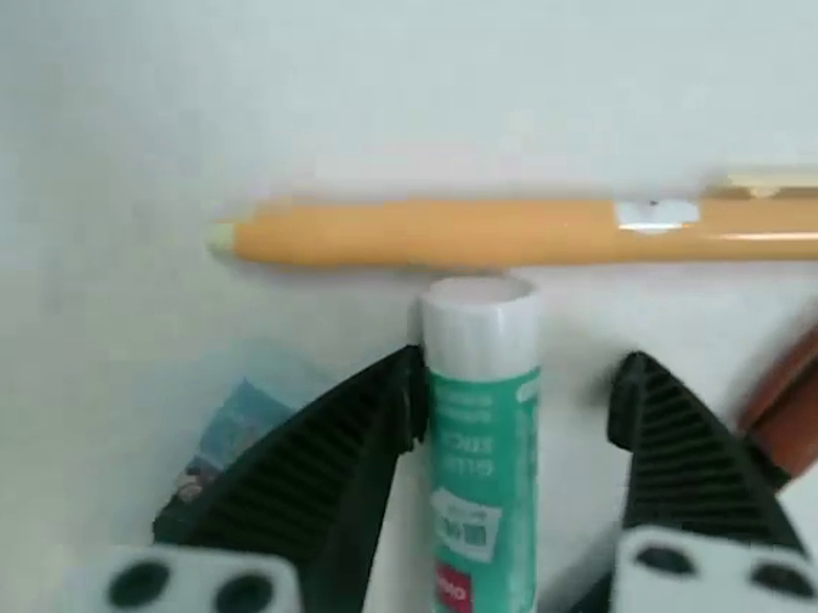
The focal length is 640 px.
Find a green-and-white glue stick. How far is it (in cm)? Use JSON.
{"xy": [482, 428], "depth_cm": 12.5}
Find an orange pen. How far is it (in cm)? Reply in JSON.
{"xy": [568, 232], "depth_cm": 11.8}
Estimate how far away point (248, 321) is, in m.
0.135
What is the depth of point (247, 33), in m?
0.116
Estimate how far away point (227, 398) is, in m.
0.140
